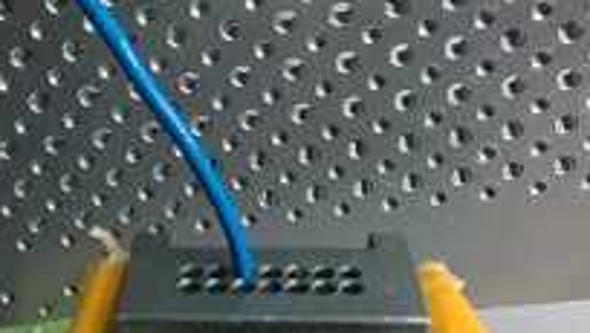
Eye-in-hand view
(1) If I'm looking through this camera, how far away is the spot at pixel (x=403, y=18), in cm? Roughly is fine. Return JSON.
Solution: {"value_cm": 32}
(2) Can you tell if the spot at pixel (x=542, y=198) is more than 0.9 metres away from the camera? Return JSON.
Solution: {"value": false}
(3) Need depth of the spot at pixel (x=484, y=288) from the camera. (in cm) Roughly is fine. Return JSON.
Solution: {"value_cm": 40}
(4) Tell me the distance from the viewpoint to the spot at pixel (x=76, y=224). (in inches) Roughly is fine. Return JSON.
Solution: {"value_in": 15}
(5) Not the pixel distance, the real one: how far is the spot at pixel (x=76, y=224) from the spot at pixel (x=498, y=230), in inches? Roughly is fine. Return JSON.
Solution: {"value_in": 7}
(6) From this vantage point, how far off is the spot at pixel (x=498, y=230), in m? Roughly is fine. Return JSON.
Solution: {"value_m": 0.38}
